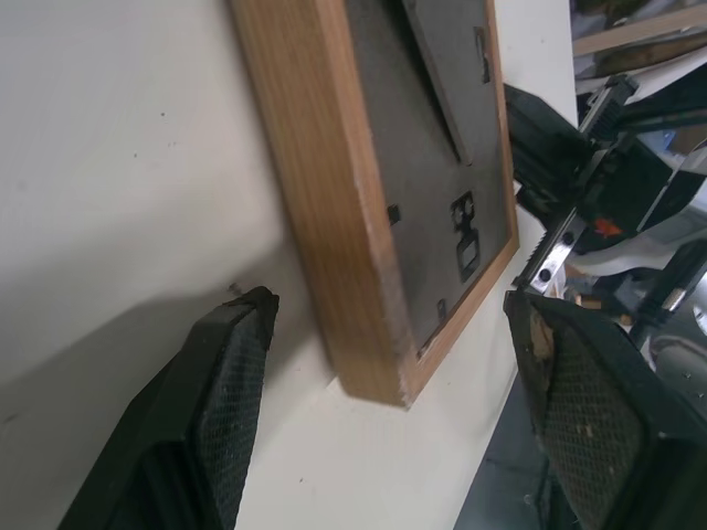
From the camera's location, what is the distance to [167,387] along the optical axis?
6.7cm

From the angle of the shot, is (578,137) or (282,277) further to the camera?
(578,137)

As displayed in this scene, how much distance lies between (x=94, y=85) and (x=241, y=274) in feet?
0.152

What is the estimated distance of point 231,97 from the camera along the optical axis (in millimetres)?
98

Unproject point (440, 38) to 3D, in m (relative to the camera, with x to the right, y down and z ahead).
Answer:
(0.025, -0.064, 0.121)

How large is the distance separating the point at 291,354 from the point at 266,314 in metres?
0.022

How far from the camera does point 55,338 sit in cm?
7.1

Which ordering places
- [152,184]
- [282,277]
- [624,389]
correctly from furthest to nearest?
1. [282,277]
2. [152,184]
3. [624,389]

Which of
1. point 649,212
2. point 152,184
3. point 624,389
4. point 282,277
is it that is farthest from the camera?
point 649,212

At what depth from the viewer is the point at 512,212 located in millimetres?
189

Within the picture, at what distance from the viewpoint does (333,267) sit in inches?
4.18

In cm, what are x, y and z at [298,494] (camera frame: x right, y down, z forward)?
(-1.4, 6.0, 11.5)

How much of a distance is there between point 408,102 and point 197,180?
55mm

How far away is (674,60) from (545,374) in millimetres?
1225

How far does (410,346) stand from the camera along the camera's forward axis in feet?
0.370

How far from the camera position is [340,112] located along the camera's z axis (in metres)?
0.089

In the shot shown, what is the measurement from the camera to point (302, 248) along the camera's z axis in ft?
0.360

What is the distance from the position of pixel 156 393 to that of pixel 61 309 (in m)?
0.022

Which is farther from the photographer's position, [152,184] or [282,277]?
[282,277]

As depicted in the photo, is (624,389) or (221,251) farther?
(221,251)

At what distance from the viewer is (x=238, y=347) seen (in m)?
0.080

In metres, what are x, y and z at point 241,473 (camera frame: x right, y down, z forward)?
(-0.020, 0.038, 0.079)
